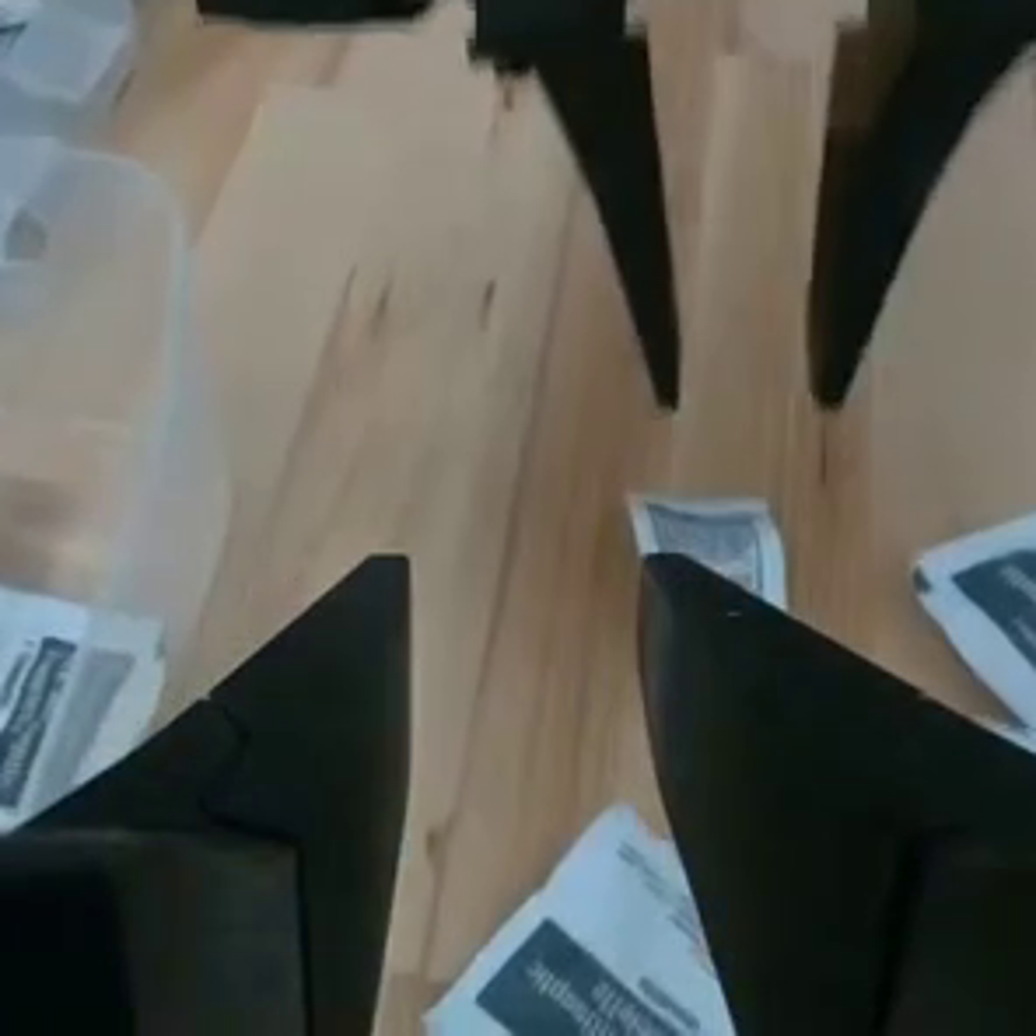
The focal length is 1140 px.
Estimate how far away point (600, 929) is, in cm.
20.1
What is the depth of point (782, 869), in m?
0.074
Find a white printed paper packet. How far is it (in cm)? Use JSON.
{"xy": [719, 530], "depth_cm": 24.5}
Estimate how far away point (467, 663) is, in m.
0.235
